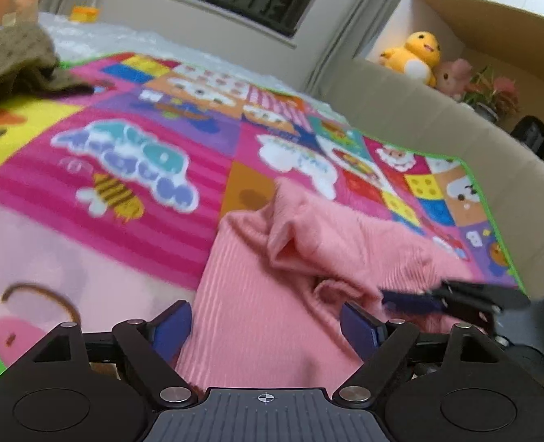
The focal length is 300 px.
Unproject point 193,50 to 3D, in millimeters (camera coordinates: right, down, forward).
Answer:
(-308, -686, 1053)

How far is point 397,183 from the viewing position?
74.4 centimetres

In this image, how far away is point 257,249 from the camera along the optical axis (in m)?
0.205

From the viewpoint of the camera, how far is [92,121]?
10.19 inches

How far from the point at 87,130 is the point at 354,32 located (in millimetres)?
2275

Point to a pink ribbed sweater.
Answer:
(284, 289)

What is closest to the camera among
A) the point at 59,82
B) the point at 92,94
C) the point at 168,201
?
the point at 168,201

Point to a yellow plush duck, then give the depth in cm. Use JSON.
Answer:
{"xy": [418, 53], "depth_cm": 124.9}

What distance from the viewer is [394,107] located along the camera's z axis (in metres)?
1.061

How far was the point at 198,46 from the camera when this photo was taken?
1.885m

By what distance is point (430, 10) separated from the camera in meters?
1.239

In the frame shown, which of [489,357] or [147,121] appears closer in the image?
[489,357]

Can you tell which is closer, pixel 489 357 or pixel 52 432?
pixel 52 432

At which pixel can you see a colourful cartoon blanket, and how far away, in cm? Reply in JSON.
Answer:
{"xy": [122, 167], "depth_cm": 23.5}

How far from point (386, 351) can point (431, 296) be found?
0.177m

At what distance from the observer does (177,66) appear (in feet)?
2.164

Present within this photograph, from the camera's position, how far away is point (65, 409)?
4.4 cm

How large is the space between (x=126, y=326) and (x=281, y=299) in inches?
4.06

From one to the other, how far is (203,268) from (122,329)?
0.393ft

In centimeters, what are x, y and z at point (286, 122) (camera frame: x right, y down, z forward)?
(3.5, -22.7, 67.7)
